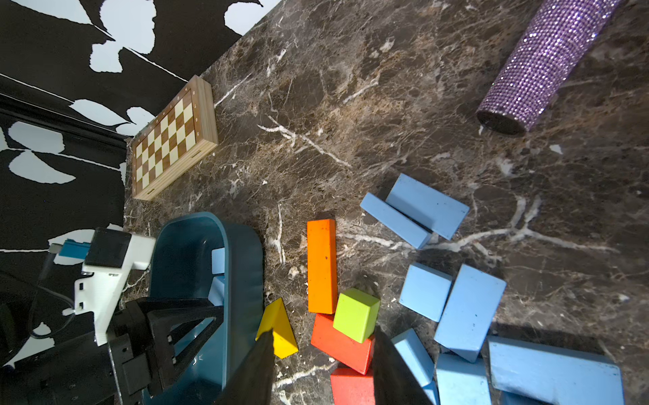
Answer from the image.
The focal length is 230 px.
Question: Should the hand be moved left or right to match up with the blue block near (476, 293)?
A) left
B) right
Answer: B

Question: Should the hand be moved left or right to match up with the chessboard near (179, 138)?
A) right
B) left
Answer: B

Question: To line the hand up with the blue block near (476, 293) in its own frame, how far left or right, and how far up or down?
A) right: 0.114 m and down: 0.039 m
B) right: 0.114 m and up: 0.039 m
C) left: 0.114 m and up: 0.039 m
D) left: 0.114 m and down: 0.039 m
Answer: A

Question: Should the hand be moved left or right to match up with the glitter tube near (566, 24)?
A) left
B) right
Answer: B

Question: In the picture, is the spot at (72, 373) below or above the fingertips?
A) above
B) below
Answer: B

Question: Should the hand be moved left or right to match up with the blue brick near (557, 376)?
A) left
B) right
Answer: B

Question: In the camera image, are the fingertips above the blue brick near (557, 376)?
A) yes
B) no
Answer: A

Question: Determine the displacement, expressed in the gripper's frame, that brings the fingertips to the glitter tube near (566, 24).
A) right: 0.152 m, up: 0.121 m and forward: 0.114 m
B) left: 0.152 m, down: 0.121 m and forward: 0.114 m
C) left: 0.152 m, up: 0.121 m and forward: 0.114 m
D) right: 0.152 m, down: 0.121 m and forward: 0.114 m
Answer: A

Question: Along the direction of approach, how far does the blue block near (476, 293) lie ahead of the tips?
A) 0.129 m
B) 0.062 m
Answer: B

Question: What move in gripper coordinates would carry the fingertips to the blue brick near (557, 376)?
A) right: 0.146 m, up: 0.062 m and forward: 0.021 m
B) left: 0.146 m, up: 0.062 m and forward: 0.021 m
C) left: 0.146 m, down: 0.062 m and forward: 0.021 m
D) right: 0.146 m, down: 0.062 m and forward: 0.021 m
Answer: D

